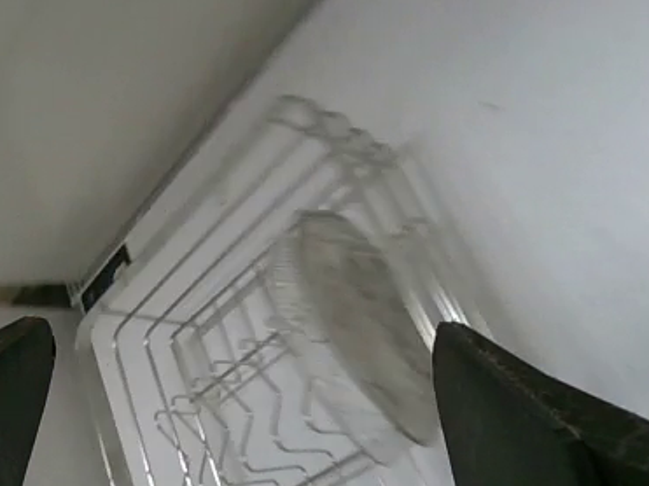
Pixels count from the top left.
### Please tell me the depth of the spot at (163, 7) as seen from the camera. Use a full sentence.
In camera coordinates, the spot at (163, 7) has a depth of 0.504 m.

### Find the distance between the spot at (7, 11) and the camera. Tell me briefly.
The spot at (7, 11) is at a depth of 0.448 m.

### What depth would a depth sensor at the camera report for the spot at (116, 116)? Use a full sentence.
The spot at (116, 116) lies at roughly 0.586 m from the camera.

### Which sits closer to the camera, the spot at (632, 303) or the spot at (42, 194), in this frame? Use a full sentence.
Looking at the spot at (632, 303) and the spot at (42, 194), what sits nearer the lens is the spot at (632, 303).

